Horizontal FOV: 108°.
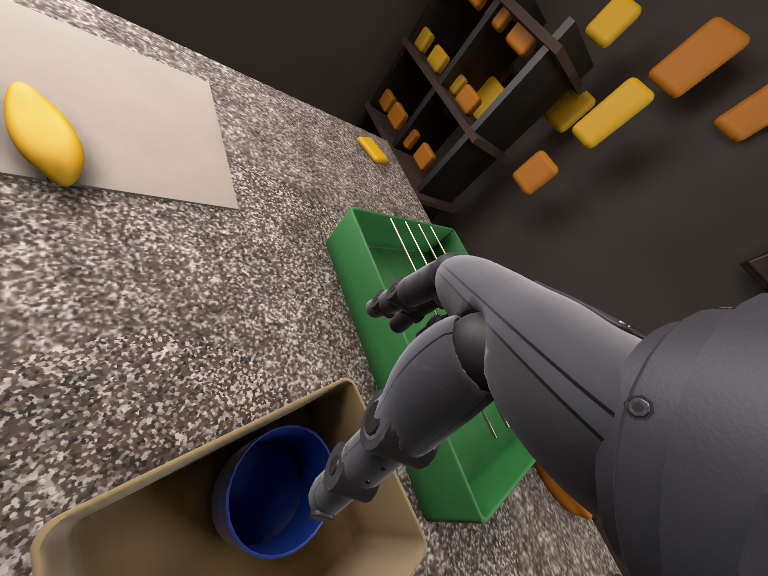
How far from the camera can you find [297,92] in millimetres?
1703

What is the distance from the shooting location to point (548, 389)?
0.188 feet

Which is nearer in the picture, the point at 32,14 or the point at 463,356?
the point at 463,356

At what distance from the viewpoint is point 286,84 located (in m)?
1.643

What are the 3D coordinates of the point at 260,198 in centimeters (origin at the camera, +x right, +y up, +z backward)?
(-29.1, 21.1, -65.9)

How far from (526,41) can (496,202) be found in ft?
2.445

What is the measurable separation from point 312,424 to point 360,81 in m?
2.030

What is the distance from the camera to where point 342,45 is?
5.168 ft

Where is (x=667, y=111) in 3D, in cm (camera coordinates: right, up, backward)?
(118.8, 74.0, -117.2)

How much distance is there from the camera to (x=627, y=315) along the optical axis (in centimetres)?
128.2

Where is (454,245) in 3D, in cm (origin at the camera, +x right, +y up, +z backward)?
(22.8, 13.8, -90.5)

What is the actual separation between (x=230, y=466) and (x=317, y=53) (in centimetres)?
197.1

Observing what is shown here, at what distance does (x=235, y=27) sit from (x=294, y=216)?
1.354 m

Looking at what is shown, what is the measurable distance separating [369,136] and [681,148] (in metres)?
1.288

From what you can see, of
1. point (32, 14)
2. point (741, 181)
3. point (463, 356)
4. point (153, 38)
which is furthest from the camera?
point (741, 181)

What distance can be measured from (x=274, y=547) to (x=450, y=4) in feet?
7.317

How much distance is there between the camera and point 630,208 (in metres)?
1.265

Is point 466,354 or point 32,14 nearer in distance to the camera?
point 466,354

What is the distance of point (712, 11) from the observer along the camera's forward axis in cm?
107.7

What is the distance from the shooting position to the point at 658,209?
3.935ft

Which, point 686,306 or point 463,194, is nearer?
point 686,306

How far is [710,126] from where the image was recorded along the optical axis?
1088 millimetres

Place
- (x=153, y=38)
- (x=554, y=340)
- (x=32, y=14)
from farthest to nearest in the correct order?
(x=153, y=38), (x=32, y=14), (x=554, y=340)
